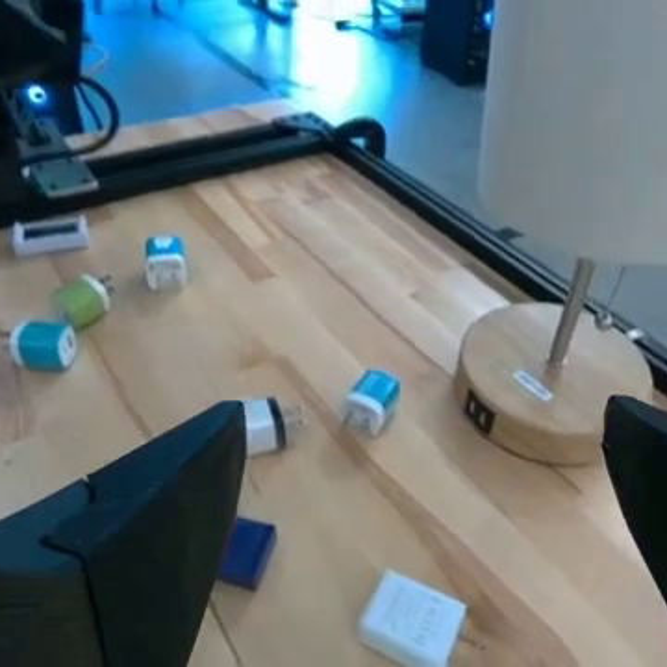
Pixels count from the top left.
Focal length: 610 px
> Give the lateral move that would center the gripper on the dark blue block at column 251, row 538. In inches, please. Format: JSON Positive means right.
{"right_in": -3.3}
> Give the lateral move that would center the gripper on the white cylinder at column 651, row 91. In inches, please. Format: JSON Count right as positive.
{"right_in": 4.0}
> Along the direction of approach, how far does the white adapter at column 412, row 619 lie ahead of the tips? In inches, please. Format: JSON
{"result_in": 5.4}
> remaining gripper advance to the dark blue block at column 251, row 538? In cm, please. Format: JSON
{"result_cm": 18.0}
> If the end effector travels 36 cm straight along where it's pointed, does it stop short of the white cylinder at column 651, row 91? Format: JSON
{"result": false}
